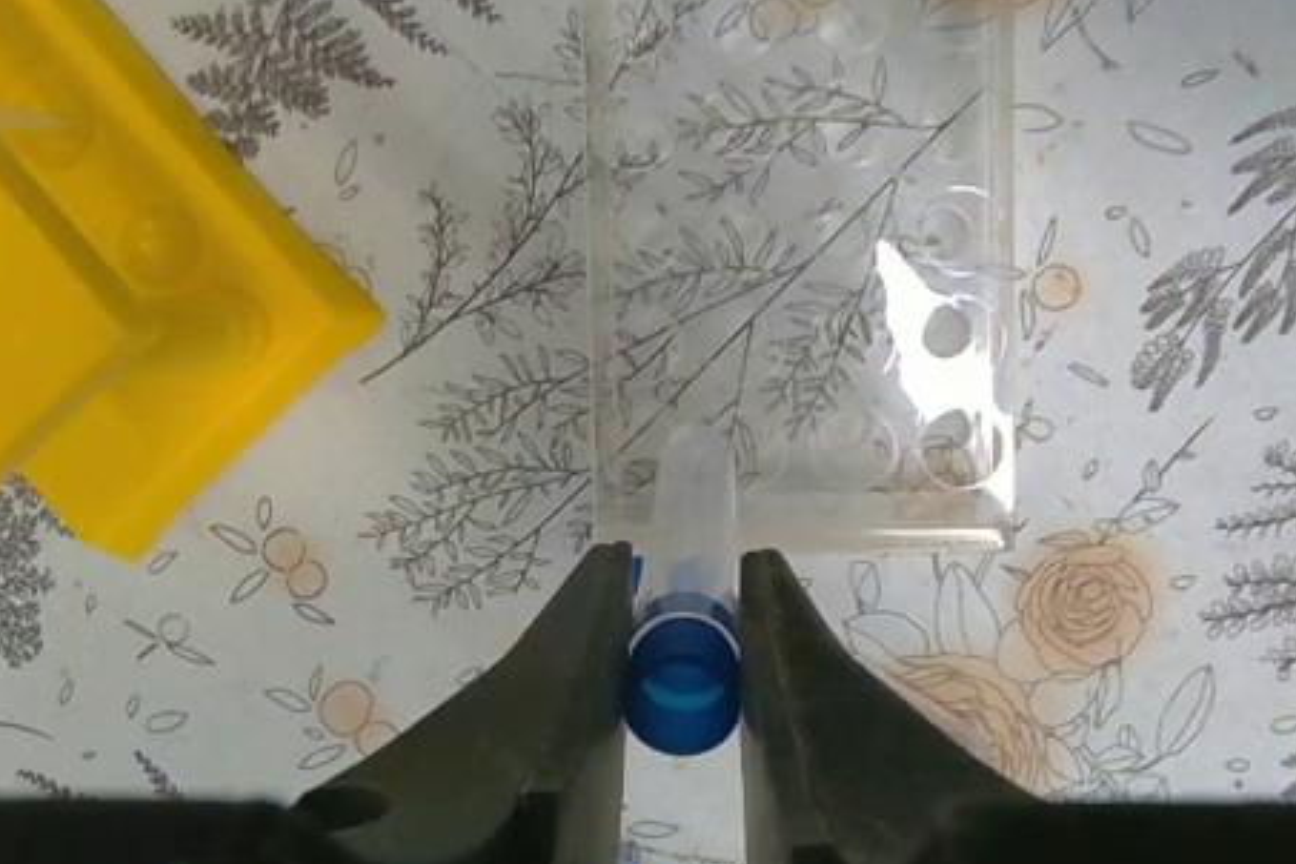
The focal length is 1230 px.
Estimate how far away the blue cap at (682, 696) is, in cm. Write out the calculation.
Real span: about 1.5 cm
Endpoints: (682, 613), (682, 753)
Apparent span = 753 - 613 = 140 px
Distance from the camera = focal length * real span / apparent span = 1230 * 1.5 / 140 = 13.2 cm
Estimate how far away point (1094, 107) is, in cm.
24.1
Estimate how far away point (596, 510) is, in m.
0.257
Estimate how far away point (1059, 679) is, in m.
0.253
